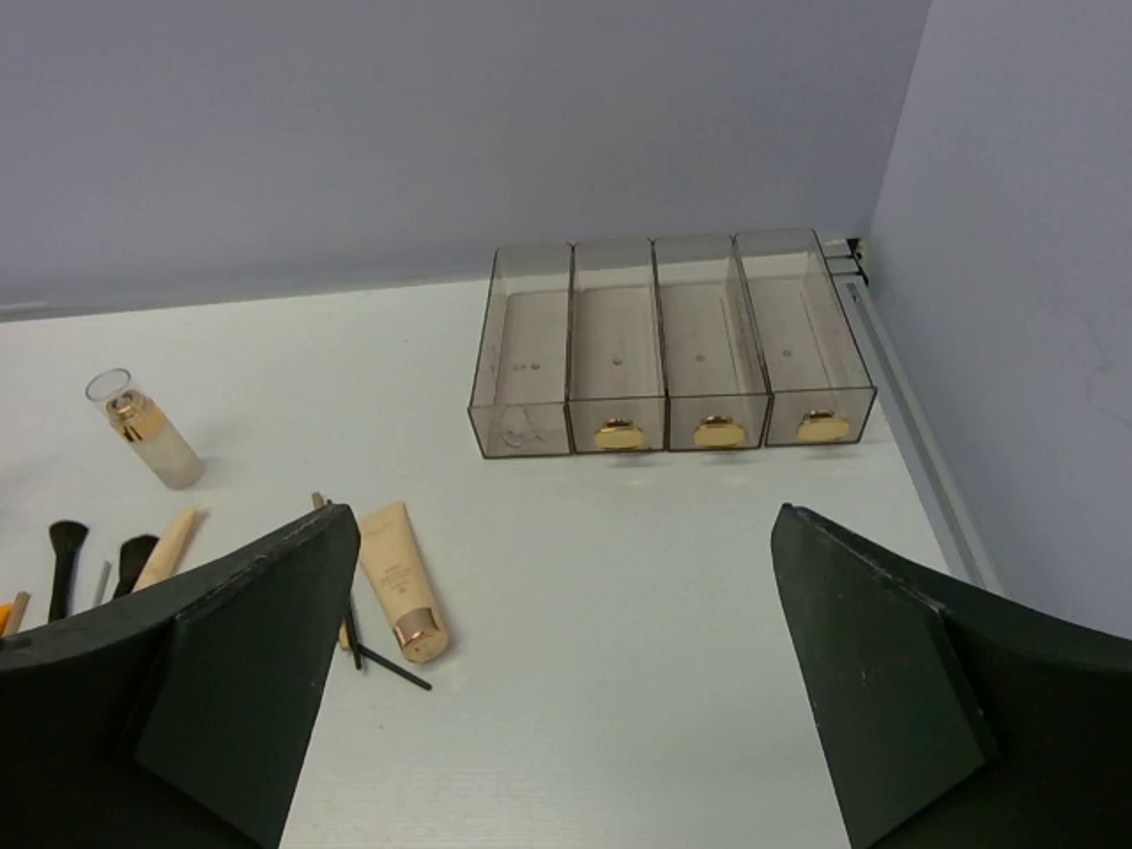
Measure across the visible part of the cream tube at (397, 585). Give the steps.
Real size ≈ 3.9 cm
Endpoints: (375, 593), (427, 576)
Size in pixels = sqrt((427 - 375)^2 + (593 - 576)^2) = 55 px
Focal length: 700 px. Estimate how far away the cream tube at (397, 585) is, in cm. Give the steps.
Distance = focal length * real size / size in pixels = 700 * 3.9 / 55 = 49.6 cm
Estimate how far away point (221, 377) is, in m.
0.708
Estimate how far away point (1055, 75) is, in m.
0.446
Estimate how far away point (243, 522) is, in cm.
58.2
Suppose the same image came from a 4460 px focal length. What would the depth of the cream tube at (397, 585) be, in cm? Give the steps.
Distance = focal length * real size / size in pixels = 4460 * 3.9 / 55 = 316.3 cm
